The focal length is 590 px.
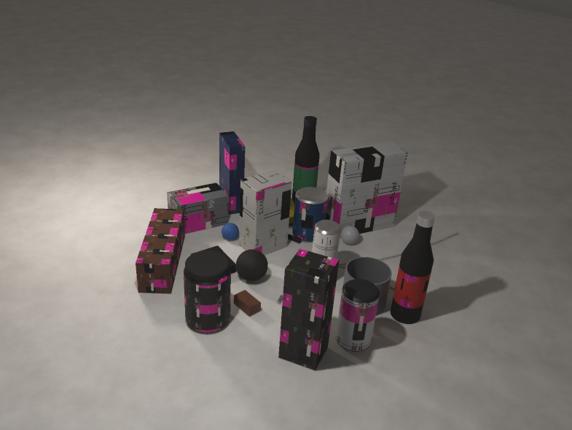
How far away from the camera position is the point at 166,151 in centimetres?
173.5

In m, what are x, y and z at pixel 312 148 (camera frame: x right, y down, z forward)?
(0.065, -0.160, 1.432)

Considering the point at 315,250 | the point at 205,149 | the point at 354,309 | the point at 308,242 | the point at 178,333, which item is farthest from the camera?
the point at 205,149

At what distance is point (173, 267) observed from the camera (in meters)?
1.21

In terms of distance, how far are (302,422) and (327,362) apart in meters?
0.14

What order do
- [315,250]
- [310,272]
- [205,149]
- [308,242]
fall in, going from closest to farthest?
1. [310,272]
2. [315,250]
3. [308,242]
4. [205,149]

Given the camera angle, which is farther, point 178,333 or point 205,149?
point 205,149

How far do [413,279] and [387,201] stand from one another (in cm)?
33.9

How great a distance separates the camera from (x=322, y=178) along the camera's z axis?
5.413 feet

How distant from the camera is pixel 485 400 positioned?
3.291 ft

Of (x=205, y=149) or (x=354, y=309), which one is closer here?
(x=354, y=309)

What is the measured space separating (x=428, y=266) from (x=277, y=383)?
34.5cm

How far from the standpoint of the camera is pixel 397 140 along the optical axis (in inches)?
74.84

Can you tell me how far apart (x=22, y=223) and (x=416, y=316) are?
906 mm

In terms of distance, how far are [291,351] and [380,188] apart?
1.627ft

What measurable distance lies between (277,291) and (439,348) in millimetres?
337

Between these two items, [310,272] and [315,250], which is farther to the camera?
[315,250]

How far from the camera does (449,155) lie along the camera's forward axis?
72.05 inches

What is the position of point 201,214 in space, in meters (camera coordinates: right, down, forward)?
(-0.195, -0.002, 1.370)

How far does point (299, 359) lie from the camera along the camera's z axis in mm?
1040

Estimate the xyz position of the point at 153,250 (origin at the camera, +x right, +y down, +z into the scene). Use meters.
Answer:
(-0.265, 0.071, 1.186)

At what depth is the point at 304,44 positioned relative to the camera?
9.119 ft

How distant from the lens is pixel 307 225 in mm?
1348
